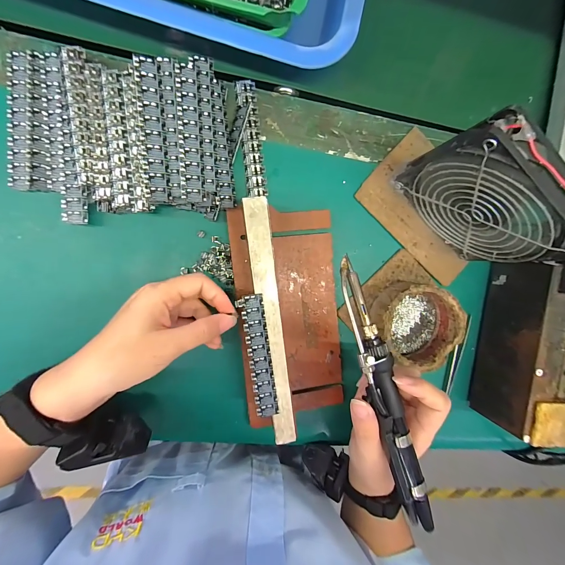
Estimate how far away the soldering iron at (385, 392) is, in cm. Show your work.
Edge pixels: (347, 256), (417, 523)
True span parallel to the image plane ~ 20.5 cm
Span in the image = sqrt((417 - 347)**2 + (523 - 256)**2) = 276 px
Focal length ~ 290 px
Depth = focal length * true span / span in the image = 290 * 20.5 / 276 = 21.5 cm
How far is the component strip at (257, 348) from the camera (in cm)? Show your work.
Edge pixels: (248, 295), (266, 417)
True span parallel to the image plane ~ 10.8 cm
Span in the image = sqrt((266 - 248)**2 + (417 - 295)**2) = 123 px
Depth = focal length * true span / span in the image = 290 * 10.8 / 123 = 25.5 cm
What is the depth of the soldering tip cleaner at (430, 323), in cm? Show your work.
Edge pixels: (425, 285), (425, 372)
True span parallel to the image plane ~ 8.8 cm
Span in the image = 372 - 285 = 87 px
Depth = focal length * true span / span in the image = 290 * 8.8 / 87 = 29.3 cm
